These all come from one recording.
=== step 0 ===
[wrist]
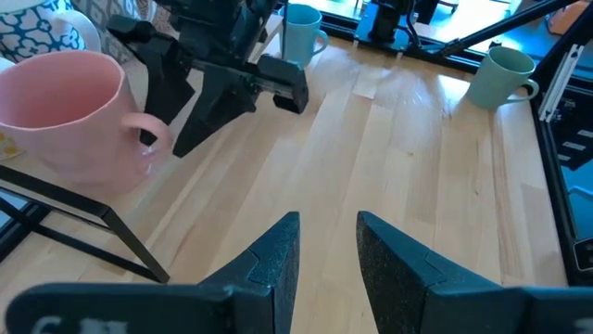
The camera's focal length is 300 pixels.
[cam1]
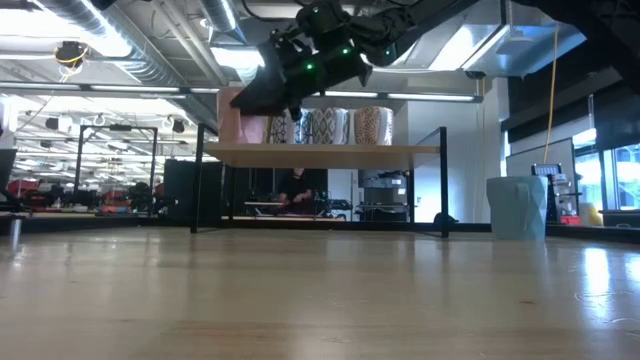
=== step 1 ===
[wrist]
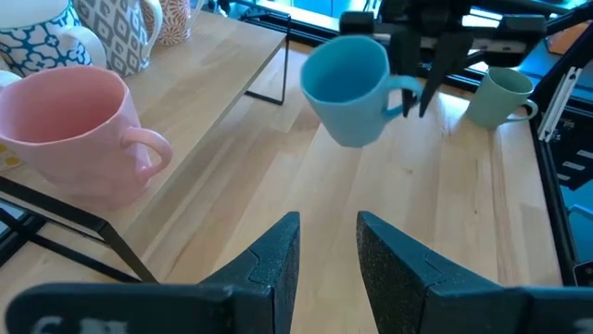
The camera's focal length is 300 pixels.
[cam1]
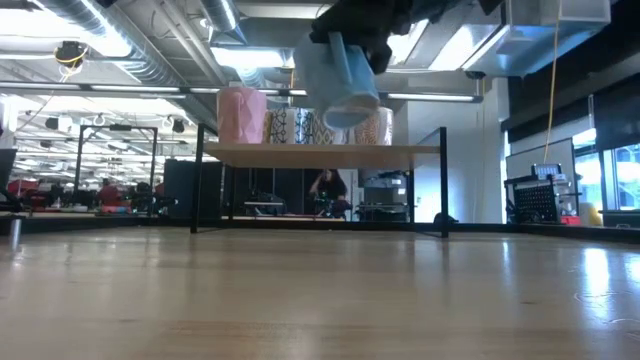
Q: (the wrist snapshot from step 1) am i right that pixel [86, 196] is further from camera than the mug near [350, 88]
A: nope
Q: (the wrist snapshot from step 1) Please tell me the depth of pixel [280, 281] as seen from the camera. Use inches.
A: 2.5
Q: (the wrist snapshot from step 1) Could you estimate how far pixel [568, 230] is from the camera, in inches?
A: 19.2
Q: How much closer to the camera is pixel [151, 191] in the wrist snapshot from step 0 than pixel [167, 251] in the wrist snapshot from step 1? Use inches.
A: 4.7
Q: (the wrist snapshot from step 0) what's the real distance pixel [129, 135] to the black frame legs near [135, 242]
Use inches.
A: 4.2
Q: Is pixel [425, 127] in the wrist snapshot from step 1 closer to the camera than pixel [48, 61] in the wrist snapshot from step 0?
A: nope
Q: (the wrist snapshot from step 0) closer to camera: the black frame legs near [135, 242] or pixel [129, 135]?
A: pixel [129, 135]
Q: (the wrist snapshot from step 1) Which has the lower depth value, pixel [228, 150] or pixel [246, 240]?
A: pixel [246, 240]
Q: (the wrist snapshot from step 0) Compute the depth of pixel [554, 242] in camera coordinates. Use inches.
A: 18.0
